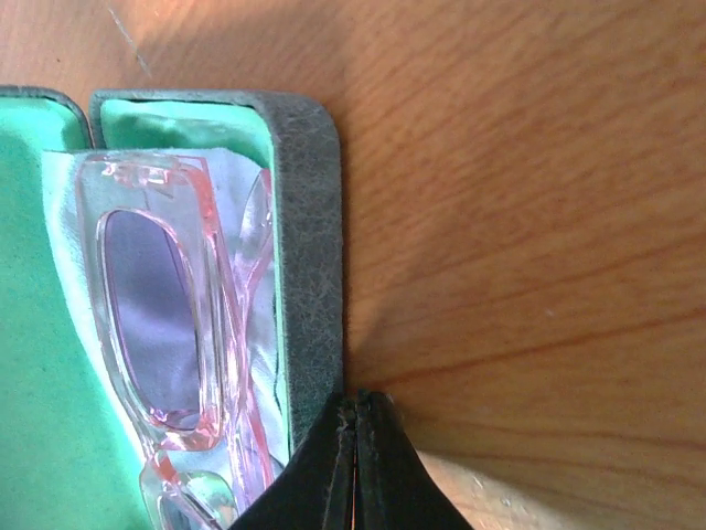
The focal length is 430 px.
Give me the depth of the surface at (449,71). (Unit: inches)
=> about 2.5 inches
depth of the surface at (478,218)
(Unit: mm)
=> about 67 millimeters
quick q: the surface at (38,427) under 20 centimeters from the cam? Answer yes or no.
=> yes
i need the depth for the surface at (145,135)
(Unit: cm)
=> about 10.1 centimeters
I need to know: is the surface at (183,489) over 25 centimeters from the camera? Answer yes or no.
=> no
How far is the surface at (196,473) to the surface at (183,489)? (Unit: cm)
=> about 1.1 centimeters
